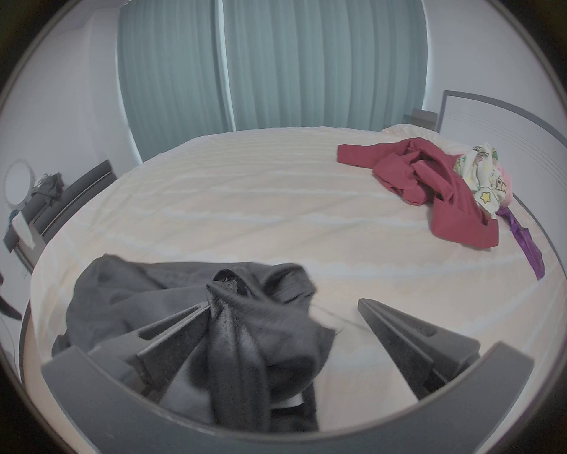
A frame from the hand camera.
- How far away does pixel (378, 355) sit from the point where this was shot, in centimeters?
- 8.1 centimeters
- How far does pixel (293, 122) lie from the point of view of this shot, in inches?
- 47.6 inches
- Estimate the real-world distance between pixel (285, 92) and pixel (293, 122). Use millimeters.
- 276 millimeters
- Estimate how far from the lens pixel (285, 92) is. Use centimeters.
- 103.2 centimeters
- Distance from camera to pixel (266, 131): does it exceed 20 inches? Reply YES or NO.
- YES
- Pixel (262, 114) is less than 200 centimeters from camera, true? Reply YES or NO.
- YES
